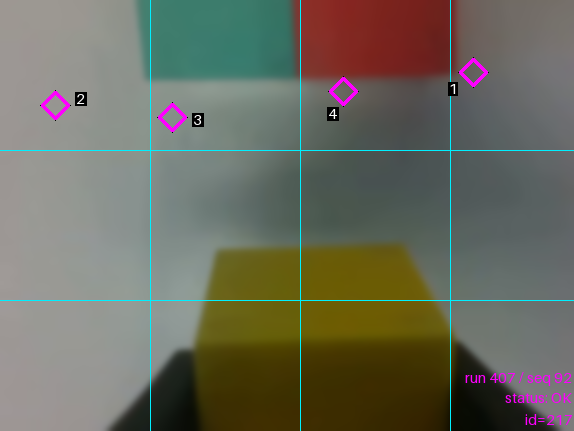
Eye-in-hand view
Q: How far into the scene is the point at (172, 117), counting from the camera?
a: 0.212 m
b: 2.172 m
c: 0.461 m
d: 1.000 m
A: a
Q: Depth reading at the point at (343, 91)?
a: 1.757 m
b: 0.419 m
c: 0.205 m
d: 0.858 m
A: c
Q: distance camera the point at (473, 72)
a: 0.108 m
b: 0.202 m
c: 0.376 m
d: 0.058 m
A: b
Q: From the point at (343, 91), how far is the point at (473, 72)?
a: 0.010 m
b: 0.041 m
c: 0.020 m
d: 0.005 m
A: b
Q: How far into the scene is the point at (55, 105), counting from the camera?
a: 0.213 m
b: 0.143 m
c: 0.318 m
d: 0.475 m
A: a
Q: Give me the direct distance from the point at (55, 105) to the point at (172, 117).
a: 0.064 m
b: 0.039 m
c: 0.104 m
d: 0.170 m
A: b
